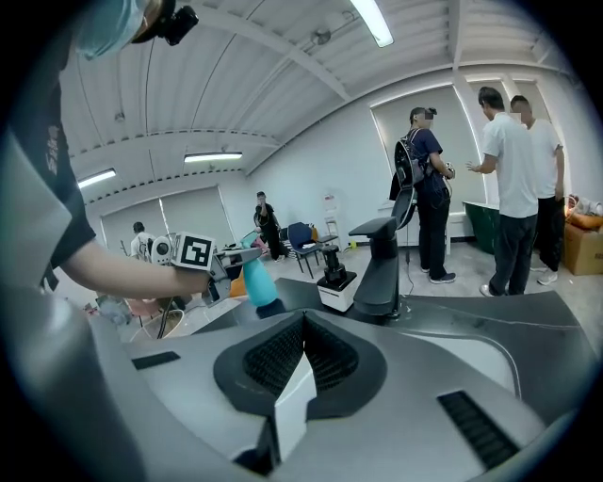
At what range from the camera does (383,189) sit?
2.23m

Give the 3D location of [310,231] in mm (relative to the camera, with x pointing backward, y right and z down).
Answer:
(-2440, 109, -173)

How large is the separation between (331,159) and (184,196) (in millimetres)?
3958

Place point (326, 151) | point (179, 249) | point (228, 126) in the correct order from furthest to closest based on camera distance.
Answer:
point (326, 151)
point (228, 126)
point (179, 249)

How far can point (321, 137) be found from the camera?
257.3 centimetres

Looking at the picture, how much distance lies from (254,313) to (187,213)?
435.9cm

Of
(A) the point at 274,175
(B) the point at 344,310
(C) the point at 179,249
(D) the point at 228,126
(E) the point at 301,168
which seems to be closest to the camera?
(C) the point at 179,249

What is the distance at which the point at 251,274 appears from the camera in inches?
13.94

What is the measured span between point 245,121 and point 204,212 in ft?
9.05

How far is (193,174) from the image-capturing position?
3.25 metres

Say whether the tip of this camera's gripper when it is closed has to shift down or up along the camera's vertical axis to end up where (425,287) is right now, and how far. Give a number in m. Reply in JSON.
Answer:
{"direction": "down", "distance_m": 0.436}

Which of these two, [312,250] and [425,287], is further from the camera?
[312,250]

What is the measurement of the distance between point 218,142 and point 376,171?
2.93 m

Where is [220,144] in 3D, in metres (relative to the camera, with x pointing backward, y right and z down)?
(-2.175, -1.603, -1.846)

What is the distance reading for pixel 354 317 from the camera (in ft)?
0.89

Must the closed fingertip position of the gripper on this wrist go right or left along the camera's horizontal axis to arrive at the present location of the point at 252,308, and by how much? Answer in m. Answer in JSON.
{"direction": "left", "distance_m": 0.163}

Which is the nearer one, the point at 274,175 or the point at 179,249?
the point at 179,249

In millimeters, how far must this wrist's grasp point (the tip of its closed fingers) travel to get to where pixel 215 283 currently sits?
249

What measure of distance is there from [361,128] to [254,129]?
2.09 metres

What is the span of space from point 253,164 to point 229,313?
4.55 metres

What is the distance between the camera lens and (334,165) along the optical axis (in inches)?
103.91

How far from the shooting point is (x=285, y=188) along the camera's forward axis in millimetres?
3627

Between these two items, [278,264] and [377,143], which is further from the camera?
[278,264]

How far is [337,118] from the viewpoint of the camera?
222.3 cm

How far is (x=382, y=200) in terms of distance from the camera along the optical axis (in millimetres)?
2307

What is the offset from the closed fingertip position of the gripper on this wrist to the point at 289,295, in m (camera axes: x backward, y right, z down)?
(-0.345, -0.040, 0.125)

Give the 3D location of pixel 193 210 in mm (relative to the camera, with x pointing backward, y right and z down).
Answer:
(-3405, -3136, -875)
